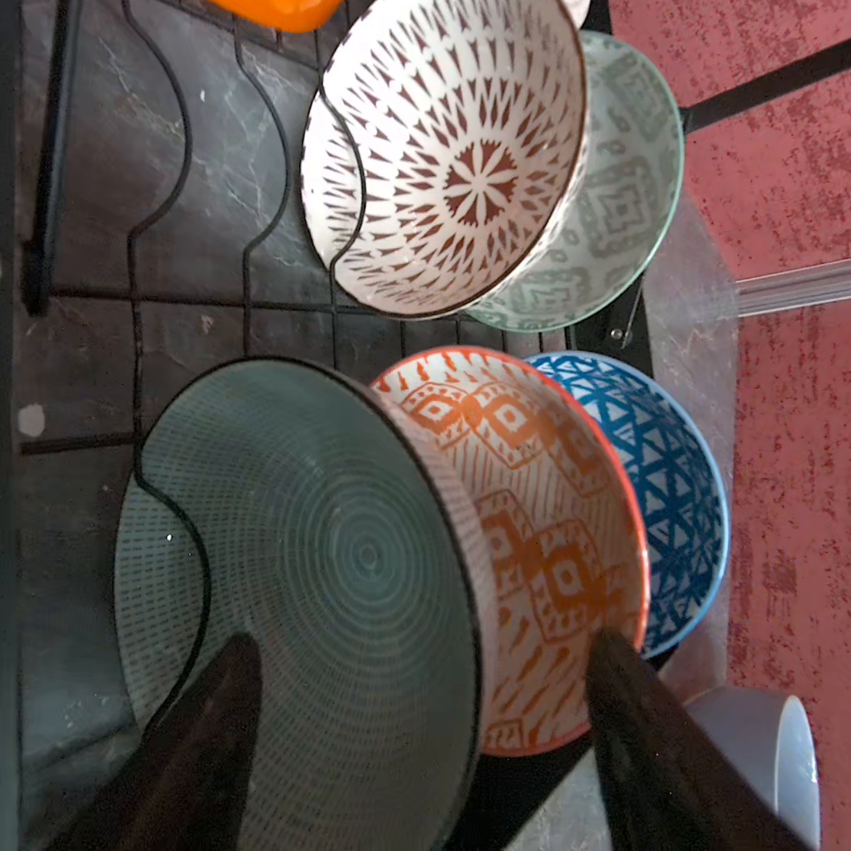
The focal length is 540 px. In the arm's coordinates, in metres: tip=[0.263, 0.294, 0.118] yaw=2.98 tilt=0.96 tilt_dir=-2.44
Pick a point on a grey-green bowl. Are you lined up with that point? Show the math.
Grey-green bowl: at (324, 554)
Going straight down, the gripper lands at: (207, 590)
Gap right in the picture ≈ 0.022 m
Gap up in the picture ≈ 0.010 m
Picture right, in the arm's axes = (cos(yaw), sin(yaw)) = (cos(2.98), sin(2.98)) = (-0.987, 0.161)
Picture up, in the arm's axes = (-sin(yaw), cos(yaw)) = (-0.161, -0.987)
Move = gap right × picture right + gap up × picture up = 0.022 × (-0.987, 0.161) + 0.010 × (-0.161, -0.987) = (-0.023, -0.006) m
Target = tip + move = (0.263, 0.294) + (-0.023, -0.006) = (0.240, 0.288) m
Distance to move = √((-0.023)² + (-0.006)²) = 0.024 m
Lined up (within 0.02 m)? 0.024 ≥ 0.02, so no
